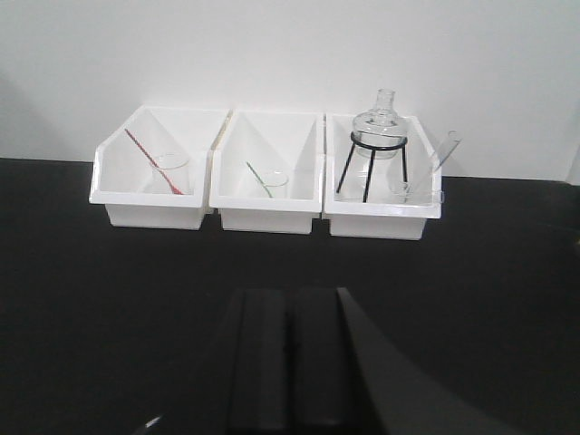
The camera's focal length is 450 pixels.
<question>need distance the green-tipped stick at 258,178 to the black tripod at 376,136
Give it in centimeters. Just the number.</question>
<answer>18.0</answer>
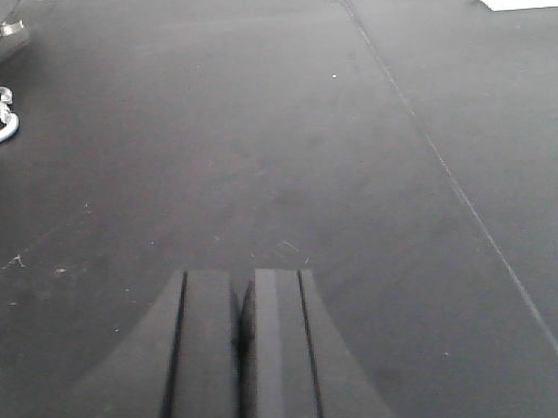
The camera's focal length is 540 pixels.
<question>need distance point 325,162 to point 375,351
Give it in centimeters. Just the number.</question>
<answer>16.1</answer>
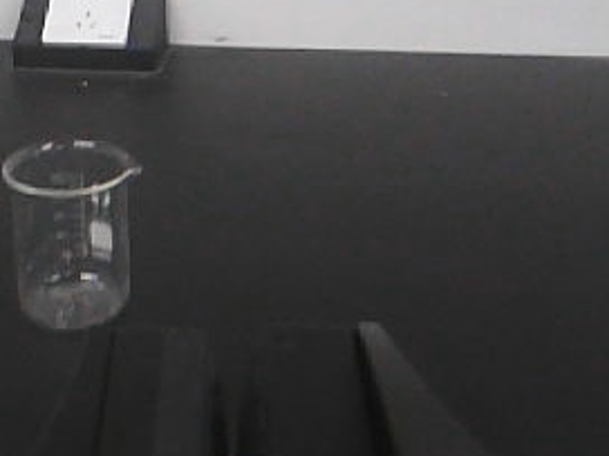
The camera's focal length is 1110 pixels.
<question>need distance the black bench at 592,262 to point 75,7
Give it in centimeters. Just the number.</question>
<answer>59.1</answer>
